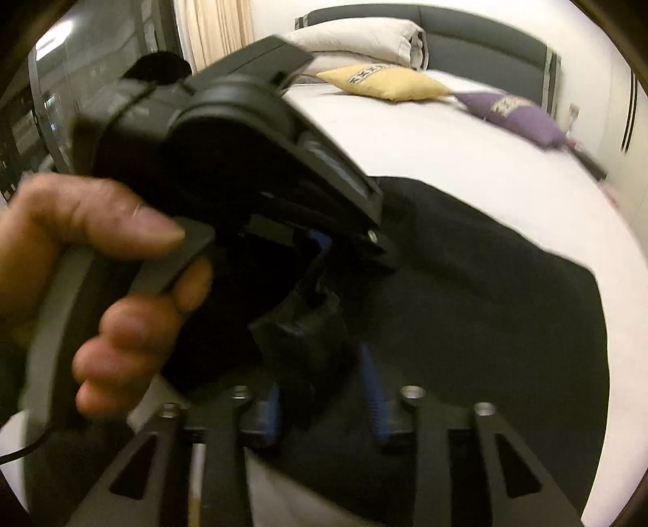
the yellow cushion at <384, 82> camera range:
0.629 metres.
camera-to-point at <490, 126> distance:
0.557 metres.
the point at <499, 118> z-depth:
0.547 metres.
depth at the point at <463, 149>:
0.375 metres.
the point at <367, 121> depth:
0.472 metres.
viewer distance to the point at <393, 411>:
0.077 metres.
distance to the point at <372, 131> minus distance to the point at <524, 212>:
0.176 metres.
est. distance the yellow cushion at <384, 82> to the point at <367, 121>:
0.369 metres.
